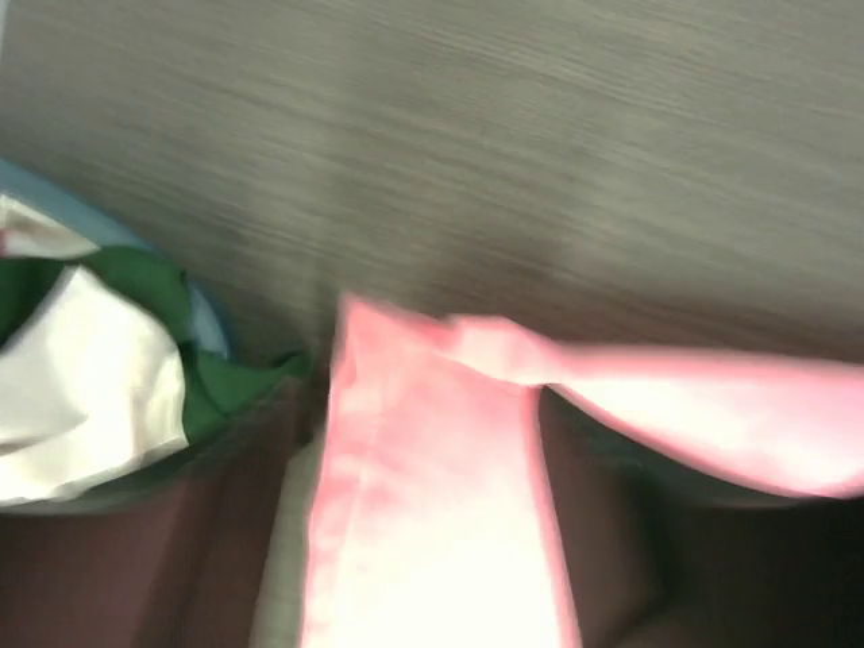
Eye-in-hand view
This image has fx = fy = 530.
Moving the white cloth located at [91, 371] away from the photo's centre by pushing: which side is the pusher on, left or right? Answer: right
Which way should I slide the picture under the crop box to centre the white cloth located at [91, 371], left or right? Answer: right
